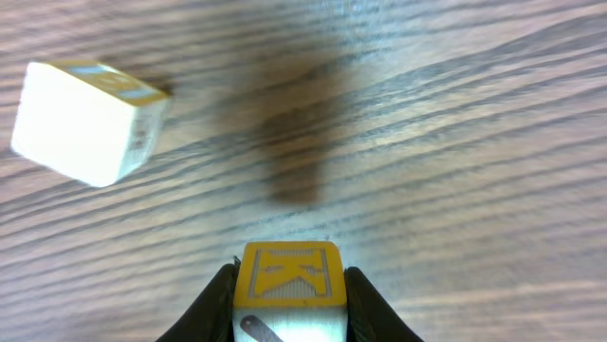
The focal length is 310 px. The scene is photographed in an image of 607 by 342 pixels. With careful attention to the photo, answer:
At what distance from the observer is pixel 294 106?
0.400ft

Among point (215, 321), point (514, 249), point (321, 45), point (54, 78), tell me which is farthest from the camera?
point (514, 249)

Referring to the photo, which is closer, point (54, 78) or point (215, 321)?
point (215, 321)

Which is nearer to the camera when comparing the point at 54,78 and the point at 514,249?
the point at 54,78

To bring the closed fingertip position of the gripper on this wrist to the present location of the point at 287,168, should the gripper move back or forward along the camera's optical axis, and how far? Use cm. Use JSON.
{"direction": "forward", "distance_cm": 3.6}

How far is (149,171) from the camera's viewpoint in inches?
5.18

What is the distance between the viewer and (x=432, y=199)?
0.443 ft

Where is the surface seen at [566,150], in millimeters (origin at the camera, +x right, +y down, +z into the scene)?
(111, -8, 127)

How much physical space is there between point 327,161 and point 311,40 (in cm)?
4.8

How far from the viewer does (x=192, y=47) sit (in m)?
0.115

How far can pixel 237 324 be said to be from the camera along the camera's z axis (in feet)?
0.251

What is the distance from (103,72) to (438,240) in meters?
0.152

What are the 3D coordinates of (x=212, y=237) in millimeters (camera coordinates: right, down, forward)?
(-41, 32, 143)

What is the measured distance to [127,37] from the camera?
4.47 inches

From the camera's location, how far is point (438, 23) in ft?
0.365

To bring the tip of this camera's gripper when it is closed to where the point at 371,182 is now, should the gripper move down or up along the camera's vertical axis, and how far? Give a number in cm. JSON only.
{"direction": "up", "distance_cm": 2.9}

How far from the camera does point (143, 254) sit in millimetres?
146

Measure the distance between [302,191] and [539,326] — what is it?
145 millimetres

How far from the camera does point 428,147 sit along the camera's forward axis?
0.127 m

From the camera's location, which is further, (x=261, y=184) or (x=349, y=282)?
(x=261, y=184)

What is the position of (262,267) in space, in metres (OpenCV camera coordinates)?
(-0.011, 0.027, 0.086)

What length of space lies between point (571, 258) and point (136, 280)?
0.690 ft

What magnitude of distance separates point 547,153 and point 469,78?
0.160 ft

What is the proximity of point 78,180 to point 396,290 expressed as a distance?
0.512ft

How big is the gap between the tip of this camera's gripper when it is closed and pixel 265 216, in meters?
0.049

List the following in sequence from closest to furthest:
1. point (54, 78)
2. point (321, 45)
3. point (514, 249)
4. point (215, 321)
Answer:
1. point (215, 321)
2. point (54, 78)
3. point (321, 45)
4. point (514, 249)

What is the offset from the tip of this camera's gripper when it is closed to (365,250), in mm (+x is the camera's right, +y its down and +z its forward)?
(31, 3, 49)
